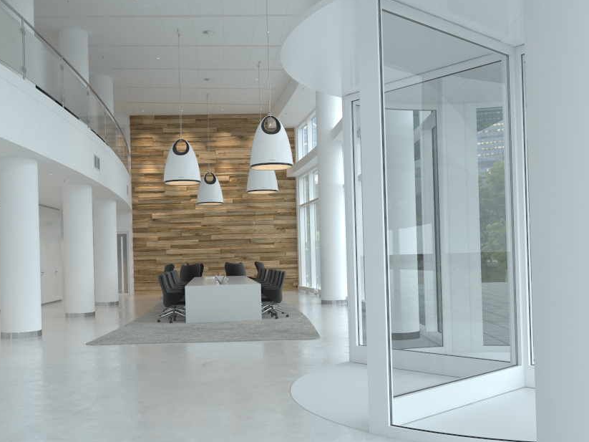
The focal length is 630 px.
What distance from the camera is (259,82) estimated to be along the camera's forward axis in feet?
65.4

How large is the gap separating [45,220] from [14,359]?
1240 centimetres

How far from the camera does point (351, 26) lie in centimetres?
531

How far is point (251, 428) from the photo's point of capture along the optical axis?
4583 millimetres

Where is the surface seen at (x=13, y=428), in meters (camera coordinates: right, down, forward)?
(-2.15, 1.58, 4.71)

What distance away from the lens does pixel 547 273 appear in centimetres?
228

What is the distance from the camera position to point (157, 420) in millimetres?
4887

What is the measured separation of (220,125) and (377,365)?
20440mm

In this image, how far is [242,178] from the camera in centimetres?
2398

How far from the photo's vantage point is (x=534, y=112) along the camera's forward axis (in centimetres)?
237

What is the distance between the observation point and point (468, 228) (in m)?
4.06

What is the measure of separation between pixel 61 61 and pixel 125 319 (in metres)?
5.41

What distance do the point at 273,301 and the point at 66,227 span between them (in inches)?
209

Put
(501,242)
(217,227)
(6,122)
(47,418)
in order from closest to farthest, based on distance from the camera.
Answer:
(501,242)
(47,418)
(6,122)
(217,227)

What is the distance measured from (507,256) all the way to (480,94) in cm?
102

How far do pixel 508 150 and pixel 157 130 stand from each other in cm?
2104

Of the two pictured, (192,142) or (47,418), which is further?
(192,142)

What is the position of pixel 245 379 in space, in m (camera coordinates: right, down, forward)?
(-0.50, 1.64, 6.50)

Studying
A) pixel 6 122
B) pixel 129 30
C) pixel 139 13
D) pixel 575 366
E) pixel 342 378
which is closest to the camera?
pixel 575 366

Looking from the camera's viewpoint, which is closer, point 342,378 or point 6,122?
point 342,378

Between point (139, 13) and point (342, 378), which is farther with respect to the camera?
point (139, 13)

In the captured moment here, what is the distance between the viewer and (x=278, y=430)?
4513 mm

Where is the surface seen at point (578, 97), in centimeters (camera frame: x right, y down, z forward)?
(95, -41, 218)
